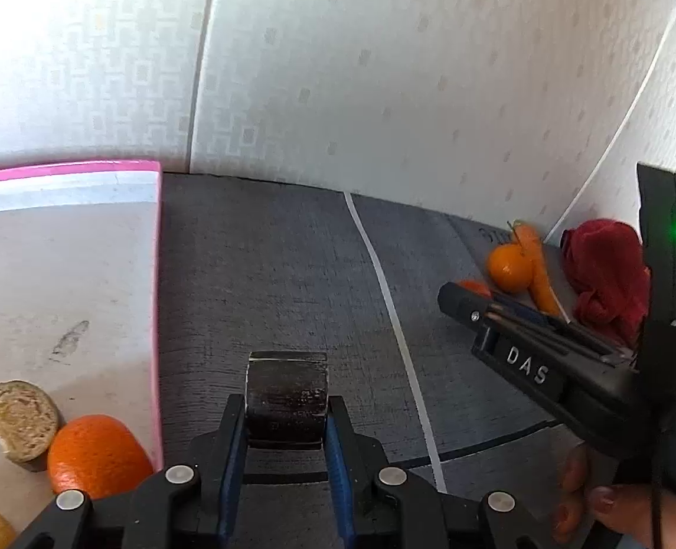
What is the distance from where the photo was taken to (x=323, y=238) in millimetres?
241

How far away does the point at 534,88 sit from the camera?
24.4cm

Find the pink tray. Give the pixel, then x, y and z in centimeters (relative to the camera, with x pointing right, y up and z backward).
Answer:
(100,282), at (-12.3, -0.2, -15.9)

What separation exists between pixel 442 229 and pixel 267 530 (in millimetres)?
263

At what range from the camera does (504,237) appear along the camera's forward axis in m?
0.348

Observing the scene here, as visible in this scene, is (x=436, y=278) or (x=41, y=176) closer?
(x=41, y=176)

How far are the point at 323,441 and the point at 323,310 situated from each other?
101 millimetres

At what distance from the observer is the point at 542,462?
0.571 feet

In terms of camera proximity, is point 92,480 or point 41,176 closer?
point 92,480

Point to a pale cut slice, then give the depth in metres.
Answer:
[22,418], 0.083 metres

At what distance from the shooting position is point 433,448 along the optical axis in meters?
0.162

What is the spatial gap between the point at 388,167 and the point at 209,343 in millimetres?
200

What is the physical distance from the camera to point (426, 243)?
0.921 feet

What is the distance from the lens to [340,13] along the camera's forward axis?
7.33 inches

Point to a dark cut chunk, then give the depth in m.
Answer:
[287,401], 0.102 m

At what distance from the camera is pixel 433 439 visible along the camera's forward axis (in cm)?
16.6

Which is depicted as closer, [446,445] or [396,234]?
[446,445]

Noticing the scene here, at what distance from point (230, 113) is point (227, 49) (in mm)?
47

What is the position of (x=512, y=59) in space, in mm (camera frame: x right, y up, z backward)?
(143, 169, -224)

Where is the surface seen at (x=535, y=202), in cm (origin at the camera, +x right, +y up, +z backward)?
(21.4, 8.1, -34.3)
